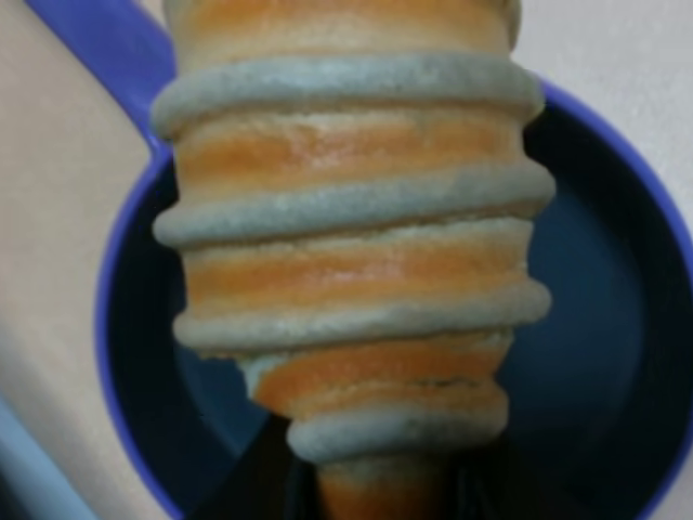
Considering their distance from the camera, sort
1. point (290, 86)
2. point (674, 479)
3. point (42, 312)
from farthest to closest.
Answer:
point (42, 312) → point (674, 479) → point (290, 86)

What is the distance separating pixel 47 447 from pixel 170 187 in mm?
109

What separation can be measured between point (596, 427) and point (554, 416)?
0.038 feet

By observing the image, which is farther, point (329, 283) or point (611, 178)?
point (611, 178)

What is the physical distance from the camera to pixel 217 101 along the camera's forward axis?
78 mm

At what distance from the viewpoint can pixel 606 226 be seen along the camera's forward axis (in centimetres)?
17.3

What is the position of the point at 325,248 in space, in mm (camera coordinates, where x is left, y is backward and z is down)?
(2, -80, -2)

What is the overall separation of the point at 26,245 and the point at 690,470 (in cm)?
20.5

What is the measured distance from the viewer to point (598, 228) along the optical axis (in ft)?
0.57

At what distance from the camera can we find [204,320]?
8.6cm

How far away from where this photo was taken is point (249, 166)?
80mm

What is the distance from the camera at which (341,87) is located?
0.246ft

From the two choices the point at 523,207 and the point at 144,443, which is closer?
the point at 523,207

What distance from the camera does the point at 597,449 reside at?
0.605 ft

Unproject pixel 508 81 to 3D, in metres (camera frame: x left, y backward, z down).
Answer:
(-0.021, -0.082, -0.023)

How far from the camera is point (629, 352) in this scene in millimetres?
179

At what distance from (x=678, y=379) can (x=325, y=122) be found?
0.406 ft
